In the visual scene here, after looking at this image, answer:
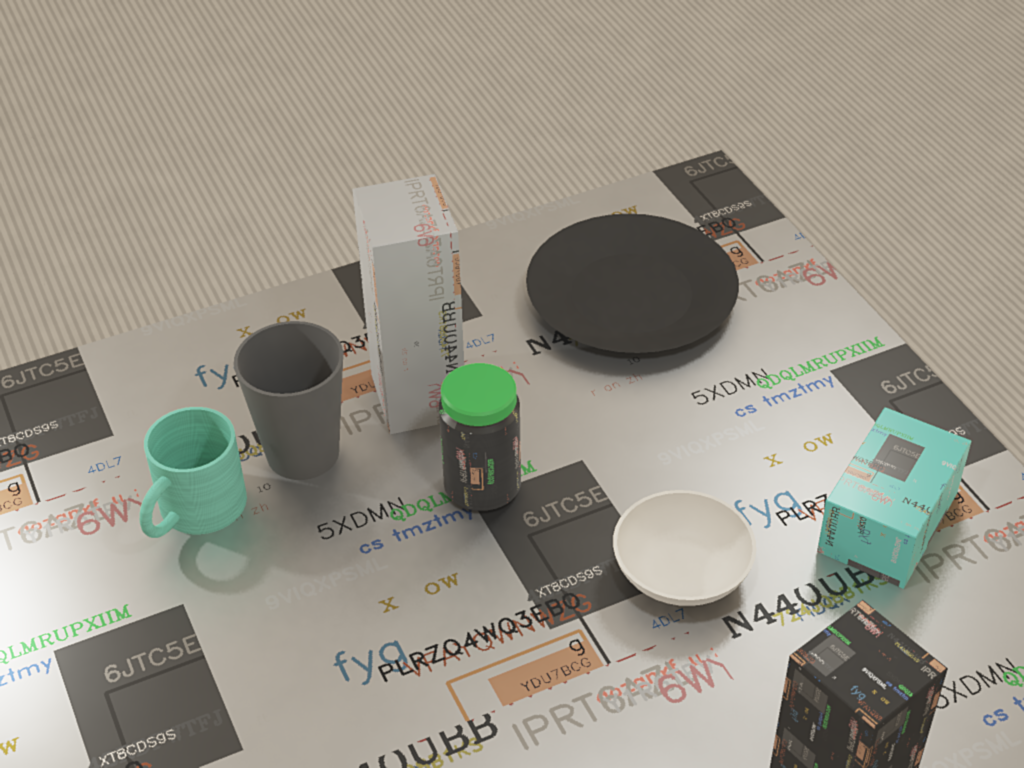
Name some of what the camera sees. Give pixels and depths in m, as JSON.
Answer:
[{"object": "box", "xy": [410, 296], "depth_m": 1.305}]

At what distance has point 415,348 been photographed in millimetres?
1346

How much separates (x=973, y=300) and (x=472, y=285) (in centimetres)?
162.1

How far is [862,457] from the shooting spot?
1.296 m

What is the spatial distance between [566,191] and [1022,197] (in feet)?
2.877

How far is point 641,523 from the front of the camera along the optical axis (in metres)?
1.309

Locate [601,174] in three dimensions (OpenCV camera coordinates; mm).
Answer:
(176, -412, 3196)

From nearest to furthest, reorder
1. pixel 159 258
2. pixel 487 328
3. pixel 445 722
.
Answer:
1. pixel 445 722
2. pixel 487 328
3. pixel 159 258

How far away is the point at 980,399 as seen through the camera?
273.7 centimetres

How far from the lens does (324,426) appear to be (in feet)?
4.367

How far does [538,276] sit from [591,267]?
0.059 metres

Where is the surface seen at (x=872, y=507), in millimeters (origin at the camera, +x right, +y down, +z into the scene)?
(279, 96, 1258)

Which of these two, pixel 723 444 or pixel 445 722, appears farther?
pixel 723 444

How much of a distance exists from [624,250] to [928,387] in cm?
32.1

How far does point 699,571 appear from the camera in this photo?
129.0cm

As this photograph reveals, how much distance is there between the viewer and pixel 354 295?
1539mm

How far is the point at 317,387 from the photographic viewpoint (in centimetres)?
129.0

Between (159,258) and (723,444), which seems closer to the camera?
(723,444)
